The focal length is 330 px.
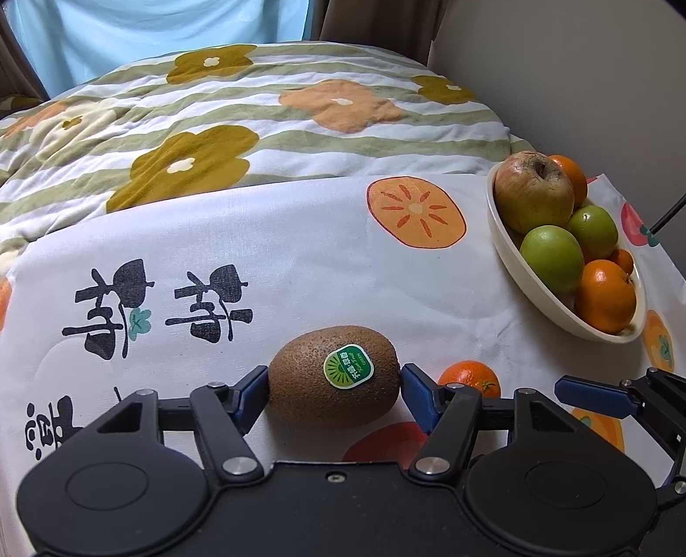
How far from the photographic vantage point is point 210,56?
78.2 centimetres

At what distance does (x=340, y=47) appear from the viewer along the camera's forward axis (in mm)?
898

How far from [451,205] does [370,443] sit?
20.3 centimetres

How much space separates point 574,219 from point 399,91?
73.2cm

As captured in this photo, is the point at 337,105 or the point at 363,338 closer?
the point at 363,338

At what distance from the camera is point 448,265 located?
0.746 feet

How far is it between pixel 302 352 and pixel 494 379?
0.330ft

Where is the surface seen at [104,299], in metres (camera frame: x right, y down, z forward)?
(-0.153, 0.011, 0.169)

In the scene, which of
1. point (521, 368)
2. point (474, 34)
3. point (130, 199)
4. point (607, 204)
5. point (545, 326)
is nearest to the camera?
point (521, 368)

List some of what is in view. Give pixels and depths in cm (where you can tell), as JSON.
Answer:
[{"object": "brown kiwi", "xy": [335, 383], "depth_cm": 12.6}, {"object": "mandarin", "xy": [471, 380]}, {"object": "flowered quilt", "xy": [254, 117], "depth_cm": 61.1}]

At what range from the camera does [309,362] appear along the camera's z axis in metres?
0.131

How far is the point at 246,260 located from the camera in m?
0.203

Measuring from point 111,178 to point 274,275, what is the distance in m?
0.524

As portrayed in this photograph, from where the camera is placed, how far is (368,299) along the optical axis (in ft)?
0.658

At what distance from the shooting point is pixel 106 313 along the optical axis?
16.4 cm

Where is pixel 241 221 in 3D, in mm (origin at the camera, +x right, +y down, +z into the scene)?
(-71, -41, 221)

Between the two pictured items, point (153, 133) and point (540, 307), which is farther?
point (153, 133)

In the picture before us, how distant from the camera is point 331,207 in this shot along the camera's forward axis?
241mm
